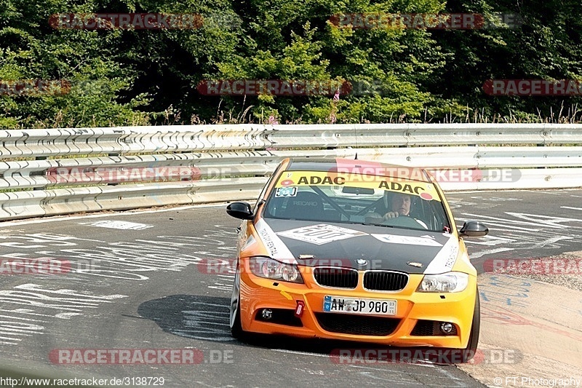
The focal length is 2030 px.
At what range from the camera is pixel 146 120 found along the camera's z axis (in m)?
41.0

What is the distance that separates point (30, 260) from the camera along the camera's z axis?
66.5 ft

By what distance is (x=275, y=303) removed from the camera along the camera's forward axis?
1394cm

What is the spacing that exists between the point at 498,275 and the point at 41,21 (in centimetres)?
2993

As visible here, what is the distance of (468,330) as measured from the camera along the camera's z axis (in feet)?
46.8

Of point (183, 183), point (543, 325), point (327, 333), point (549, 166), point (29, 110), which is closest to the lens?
point (327, 333)

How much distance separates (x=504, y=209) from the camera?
107 ft

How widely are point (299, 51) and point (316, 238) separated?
1544 inches

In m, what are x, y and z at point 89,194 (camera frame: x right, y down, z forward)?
(-2.70, 0.00, 27.25)

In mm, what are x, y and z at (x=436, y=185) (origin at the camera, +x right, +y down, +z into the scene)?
(1256, -69, 17508)

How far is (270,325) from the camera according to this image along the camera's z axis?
14.1 m

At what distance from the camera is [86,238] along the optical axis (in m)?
23.5

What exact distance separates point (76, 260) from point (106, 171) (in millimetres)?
7061

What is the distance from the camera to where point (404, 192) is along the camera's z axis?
17.0 m

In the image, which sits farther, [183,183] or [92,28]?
[92,28]

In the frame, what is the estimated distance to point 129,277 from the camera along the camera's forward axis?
63.3ft

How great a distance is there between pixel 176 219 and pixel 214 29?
27.2m

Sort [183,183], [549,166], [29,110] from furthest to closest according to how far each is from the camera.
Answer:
[29,110], [549,166], [183,183]

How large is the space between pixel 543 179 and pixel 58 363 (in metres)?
27.5

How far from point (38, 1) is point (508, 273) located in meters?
29.4

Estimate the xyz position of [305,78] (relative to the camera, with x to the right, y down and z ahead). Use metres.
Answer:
(0.38, -3.07, 54.33)

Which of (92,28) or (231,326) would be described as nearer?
(231,326)

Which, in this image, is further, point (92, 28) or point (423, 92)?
point (423, 92)
